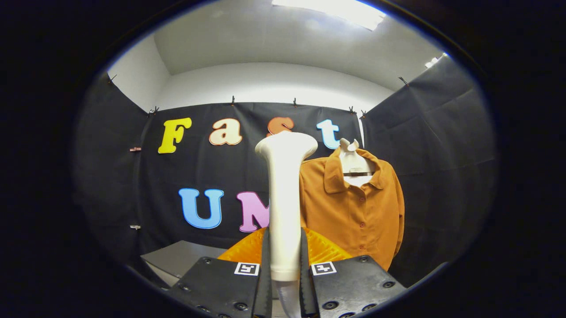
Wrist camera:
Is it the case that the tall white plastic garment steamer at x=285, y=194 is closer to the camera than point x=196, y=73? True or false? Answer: true
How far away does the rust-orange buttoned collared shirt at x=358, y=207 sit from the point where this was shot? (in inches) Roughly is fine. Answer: ~15 in
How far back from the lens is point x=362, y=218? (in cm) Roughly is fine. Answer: ~36 cm
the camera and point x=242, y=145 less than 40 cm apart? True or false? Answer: false
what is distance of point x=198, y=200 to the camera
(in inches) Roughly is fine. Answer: ~30 in
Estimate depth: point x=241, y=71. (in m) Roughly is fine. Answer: ~1.15 m
